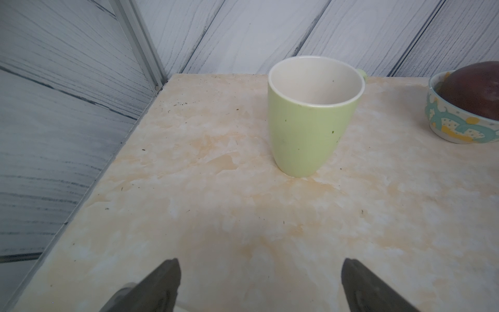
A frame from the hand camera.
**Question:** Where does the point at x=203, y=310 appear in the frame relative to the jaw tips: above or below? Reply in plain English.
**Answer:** The point at x=203, y=310 appears below the jaw tips in the frame.

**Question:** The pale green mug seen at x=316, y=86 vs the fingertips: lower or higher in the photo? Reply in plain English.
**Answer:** The pale green mug seen at x=316, y=86 is higher in the photo.

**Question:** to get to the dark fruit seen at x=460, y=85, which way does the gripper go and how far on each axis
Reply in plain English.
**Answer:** Measured from the fingertips in the gripper frame, the dark fruit seen at x=460, y=85 lies 25.7 cm right, 7.1 cm up and 17.2 cm forward.

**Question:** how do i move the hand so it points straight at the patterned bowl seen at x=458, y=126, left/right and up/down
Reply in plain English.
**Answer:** The alignment correction needed for the patterned bowl seen at x=458, y=126 in the end effector's frame is 25.0 cm right and 2.9 cm up.

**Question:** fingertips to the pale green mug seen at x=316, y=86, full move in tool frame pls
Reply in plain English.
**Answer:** In the end effector's own frame, reaching the pale green mug seen at x=316, y=86 takes a move of 6.6 cm right, 7.2 cm up and 13.8 cm forward.

